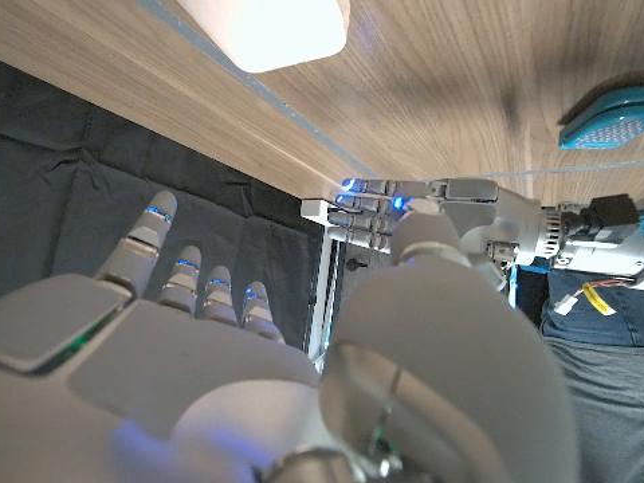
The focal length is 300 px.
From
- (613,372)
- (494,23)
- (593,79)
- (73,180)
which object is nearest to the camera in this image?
(494,23)

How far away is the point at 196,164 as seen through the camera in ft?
2.120

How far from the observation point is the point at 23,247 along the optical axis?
1.396 ft

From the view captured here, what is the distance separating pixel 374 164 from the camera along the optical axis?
556mm

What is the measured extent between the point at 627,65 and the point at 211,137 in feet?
1.618

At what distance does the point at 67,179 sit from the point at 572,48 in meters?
0.670

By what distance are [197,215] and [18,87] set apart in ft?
1.170

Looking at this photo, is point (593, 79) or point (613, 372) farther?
point (613, 372)

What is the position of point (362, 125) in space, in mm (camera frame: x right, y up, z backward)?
(53, 147, -426)

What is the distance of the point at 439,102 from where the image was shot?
0.366 metres

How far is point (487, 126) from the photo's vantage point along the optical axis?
1.334ft

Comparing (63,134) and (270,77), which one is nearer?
(270,77)

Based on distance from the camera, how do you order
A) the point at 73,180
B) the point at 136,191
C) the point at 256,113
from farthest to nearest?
the point at 136,191
the point at 73,180
the point at 256,113

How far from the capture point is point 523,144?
1.448 ft

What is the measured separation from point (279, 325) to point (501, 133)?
2.364ft

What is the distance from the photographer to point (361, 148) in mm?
496

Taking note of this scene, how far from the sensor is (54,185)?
1.463 feet

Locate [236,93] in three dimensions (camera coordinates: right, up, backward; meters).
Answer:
(-0.110, 0.174, -0.370)

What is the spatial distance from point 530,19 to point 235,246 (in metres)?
0.657

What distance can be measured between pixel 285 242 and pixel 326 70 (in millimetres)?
619

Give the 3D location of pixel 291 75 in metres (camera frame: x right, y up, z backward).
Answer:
(-0.036, 0.169, -0.332)

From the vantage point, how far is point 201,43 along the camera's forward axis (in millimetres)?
291
